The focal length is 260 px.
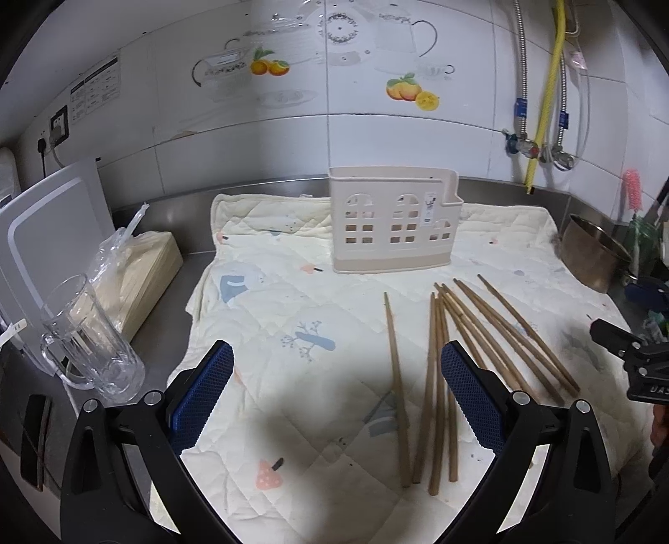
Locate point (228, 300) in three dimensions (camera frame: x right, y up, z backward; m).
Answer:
(-0.146, -0.041, -0.324)

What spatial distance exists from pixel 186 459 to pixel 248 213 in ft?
1.20

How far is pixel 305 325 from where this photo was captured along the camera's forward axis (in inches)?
11.53

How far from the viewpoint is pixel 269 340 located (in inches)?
10.81

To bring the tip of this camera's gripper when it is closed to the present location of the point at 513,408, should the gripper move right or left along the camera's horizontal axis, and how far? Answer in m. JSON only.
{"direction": "right", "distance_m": 0.054}

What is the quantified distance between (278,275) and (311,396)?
199 millimetres

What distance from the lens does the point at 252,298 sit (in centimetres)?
32.9

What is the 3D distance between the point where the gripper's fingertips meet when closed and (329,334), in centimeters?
15.7

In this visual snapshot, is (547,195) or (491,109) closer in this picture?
(491,109)

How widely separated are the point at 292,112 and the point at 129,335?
0.42 metres

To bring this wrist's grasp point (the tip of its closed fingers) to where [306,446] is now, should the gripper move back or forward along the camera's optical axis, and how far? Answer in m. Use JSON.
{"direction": "forward", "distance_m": 0.046}

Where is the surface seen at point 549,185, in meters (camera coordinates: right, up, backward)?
(0.539, 0.215, -0.460)

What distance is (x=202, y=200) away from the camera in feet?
1.33

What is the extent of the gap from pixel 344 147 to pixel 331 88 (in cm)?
10.9

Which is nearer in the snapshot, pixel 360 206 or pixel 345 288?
pixel 360 206

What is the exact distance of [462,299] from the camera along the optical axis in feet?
1.05

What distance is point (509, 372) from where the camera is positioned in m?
0.21

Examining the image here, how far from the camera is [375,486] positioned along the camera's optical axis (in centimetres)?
14.5

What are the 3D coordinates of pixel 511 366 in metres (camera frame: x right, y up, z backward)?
(0.190, -0.105, -0.220)

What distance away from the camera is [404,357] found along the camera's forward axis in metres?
0.25

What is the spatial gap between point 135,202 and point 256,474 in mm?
537

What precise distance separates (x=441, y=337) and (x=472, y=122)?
403 mm

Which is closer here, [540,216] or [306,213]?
[306,213]

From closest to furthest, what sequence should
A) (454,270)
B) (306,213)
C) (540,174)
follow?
1. (454,270)
2. (306,213)
3. (540,174)

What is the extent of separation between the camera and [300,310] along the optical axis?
0.31m

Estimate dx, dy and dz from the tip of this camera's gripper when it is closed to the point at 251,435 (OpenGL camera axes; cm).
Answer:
(-7.4, -10.8, -5.1)

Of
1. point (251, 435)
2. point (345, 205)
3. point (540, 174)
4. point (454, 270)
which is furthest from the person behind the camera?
point (540, 174)
